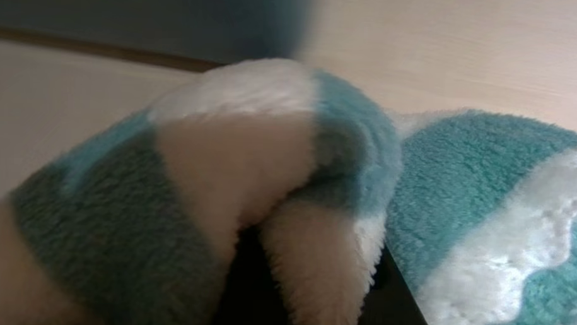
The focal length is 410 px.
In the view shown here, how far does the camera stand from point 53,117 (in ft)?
0.518

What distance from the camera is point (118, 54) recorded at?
165mm

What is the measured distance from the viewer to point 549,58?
16.3cm

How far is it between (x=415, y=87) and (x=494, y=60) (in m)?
0.032

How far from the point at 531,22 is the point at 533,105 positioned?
0.116 feet

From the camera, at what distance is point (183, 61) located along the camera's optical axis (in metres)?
0.165

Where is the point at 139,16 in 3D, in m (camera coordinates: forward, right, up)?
(0.145, -0.053, 0.052)

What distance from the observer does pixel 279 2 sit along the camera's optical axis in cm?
12.4

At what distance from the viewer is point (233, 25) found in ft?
0.458

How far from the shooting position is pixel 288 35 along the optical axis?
142 mm

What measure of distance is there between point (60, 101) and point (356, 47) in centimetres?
12.0

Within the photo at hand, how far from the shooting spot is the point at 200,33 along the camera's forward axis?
0.147 metres

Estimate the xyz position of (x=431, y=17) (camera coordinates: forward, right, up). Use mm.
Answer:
(168, 57, 57)

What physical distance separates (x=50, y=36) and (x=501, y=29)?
0.183 meters

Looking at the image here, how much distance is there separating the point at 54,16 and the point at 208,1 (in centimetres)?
6.9

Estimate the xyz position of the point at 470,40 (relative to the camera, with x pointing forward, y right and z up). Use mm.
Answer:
(165, 70, 47)

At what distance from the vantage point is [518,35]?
0.166 metres

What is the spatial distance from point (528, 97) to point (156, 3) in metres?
0.138
